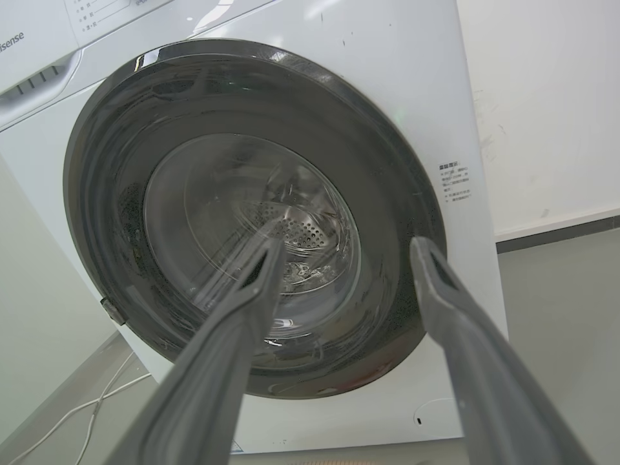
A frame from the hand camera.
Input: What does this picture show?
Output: A gripper with two grey fingers is in front of a white front-loading washing machine with a dark round door, standing on a grey floor by a white wall.
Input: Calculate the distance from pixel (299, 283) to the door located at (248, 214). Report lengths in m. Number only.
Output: 0.136
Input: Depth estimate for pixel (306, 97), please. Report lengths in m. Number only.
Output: 0.311
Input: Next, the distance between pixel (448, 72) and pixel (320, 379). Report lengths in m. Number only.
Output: 0.447
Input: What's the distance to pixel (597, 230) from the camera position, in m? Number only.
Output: 0.788
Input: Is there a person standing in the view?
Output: No, there isn't.
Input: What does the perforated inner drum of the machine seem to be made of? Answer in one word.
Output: Metal
